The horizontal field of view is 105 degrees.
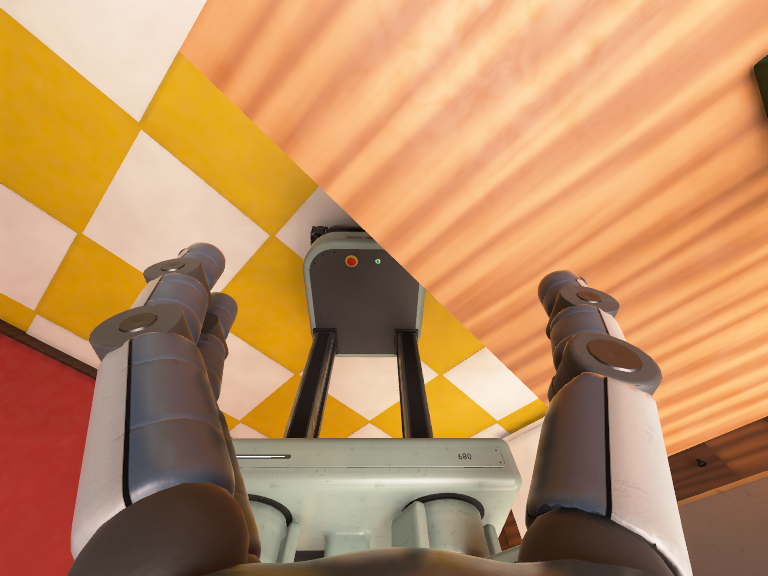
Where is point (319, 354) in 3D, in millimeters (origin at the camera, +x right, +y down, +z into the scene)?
(-247, 255, 1131)

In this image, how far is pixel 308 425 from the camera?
0.864 metres

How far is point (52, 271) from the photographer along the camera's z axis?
1396mm

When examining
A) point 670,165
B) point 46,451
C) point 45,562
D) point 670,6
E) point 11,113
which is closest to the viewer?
point 670,6

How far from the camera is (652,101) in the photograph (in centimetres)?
30.0

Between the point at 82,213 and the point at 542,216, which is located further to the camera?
the point at 82,213

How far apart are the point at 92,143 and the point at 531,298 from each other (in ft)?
5.328

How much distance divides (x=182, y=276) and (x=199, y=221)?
143.7 cm

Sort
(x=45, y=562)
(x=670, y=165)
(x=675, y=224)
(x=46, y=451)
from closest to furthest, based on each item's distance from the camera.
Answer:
(x=670, y=165) < (x=675, y=224) < (x=45, y=562) < (x=46, y=451)

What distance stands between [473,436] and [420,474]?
1.790 metres

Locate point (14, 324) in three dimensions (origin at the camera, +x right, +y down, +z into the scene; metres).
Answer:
(-1.938, 0.191, 1.548)

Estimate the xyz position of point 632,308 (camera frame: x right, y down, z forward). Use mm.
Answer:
(355, 29, 422)

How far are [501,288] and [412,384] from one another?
69.1 cm

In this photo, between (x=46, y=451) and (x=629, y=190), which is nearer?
(x=629, y=190)

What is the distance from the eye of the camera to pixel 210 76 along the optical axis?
0.937 ft

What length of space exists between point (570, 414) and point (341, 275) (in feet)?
3.602

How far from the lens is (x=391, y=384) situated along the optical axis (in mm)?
1783

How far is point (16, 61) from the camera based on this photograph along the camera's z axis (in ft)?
3.335

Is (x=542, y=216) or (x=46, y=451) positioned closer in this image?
(x=542, y=216)

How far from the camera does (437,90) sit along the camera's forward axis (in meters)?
0.293

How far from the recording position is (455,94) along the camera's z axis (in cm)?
29.5

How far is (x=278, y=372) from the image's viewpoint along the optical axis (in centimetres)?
172.5

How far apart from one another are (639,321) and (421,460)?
1.327ft
